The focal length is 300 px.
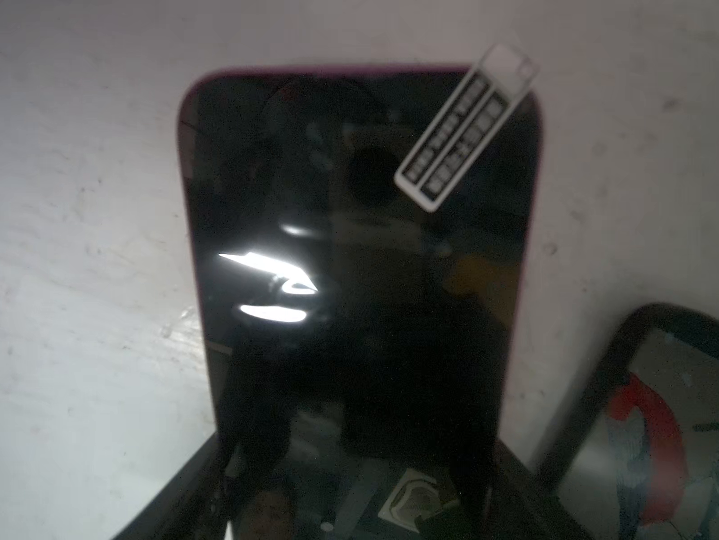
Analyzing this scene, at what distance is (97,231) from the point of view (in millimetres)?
84

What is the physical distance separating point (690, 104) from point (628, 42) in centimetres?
2.3

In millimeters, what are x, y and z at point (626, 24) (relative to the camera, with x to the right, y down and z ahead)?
(70, -60, 80)

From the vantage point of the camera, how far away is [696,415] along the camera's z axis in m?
0.091

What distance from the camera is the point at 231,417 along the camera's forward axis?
74 mm

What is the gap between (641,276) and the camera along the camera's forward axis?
91mm

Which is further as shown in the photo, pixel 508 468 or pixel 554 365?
pixel 554 365

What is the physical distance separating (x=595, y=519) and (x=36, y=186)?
0.189 metres

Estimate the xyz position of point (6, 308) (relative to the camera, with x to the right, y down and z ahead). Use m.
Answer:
(-0.104, 0.011, 0.087)

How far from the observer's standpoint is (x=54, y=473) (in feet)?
0.313

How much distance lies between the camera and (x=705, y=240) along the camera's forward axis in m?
0.089

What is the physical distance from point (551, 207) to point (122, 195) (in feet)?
0.398

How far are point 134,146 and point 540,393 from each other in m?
0.137

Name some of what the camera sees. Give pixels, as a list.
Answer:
- small white label [463, 127]
- phone [359, 235]

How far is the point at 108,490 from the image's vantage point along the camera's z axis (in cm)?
9.7

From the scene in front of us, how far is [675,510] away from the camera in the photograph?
0.095 metres
